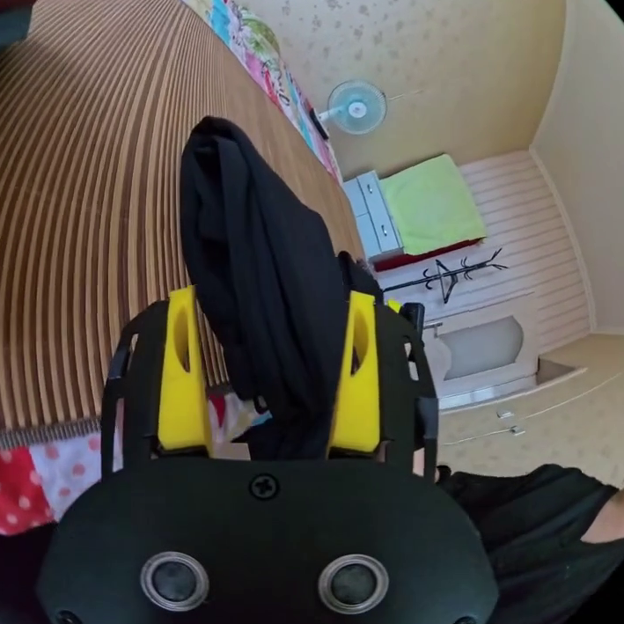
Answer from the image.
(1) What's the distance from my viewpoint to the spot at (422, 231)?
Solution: ~227.4 cm
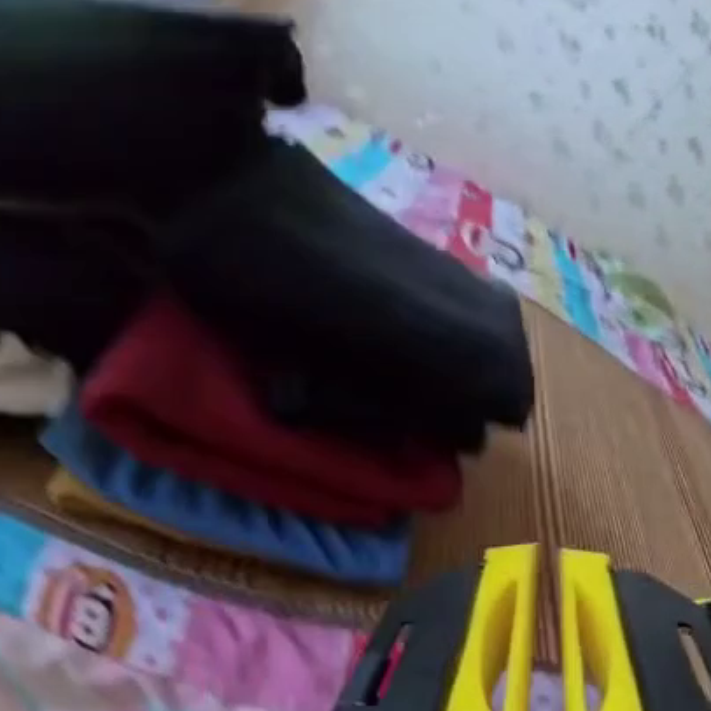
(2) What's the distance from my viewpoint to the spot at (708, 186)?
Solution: ~141.2 cm
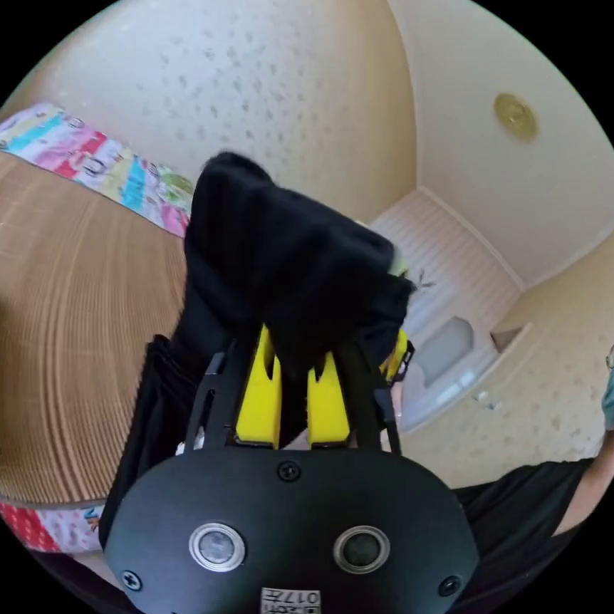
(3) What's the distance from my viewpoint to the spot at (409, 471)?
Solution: ~4.3 cm
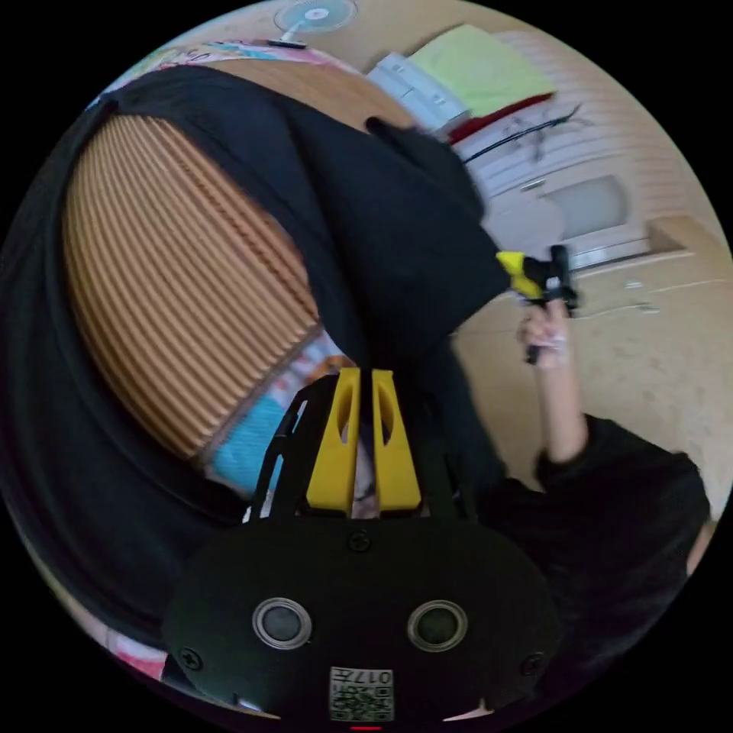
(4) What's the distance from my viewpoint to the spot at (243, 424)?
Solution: ~15.0 cm
